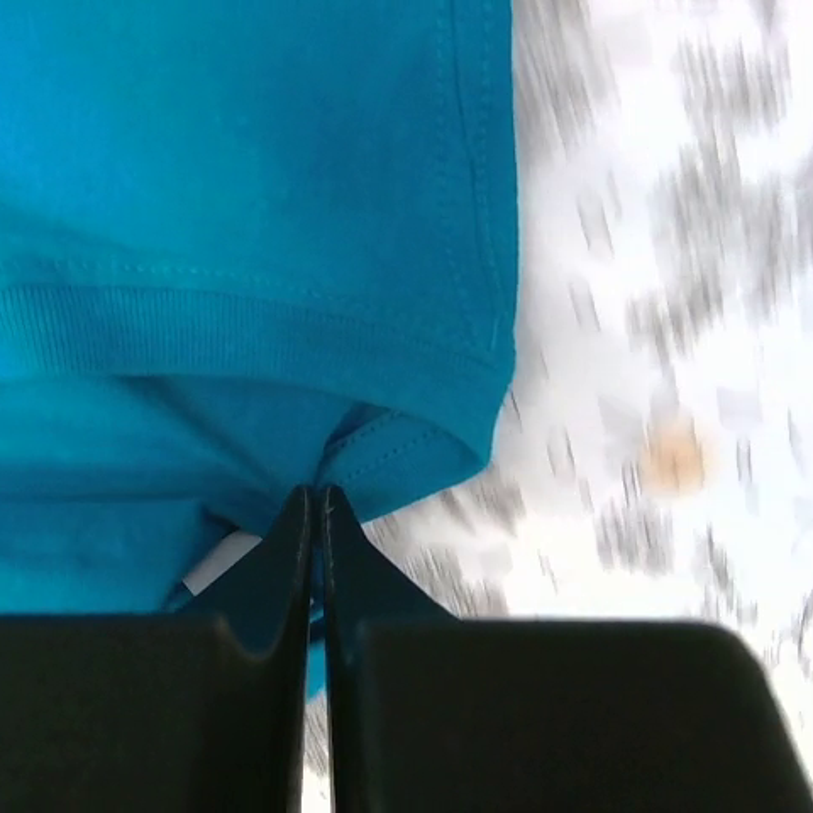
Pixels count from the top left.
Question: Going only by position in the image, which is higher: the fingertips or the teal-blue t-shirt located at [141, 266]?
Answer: the teal-blue t-shirt located at [141, 266]

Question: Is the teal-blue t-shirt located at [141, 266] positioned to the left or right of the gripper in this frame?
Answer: left

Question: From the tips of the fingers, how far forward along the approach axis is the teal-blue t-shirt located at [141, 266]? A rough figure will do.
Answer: about 2 centimetres

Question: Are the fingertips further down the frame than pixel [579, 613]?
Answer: no

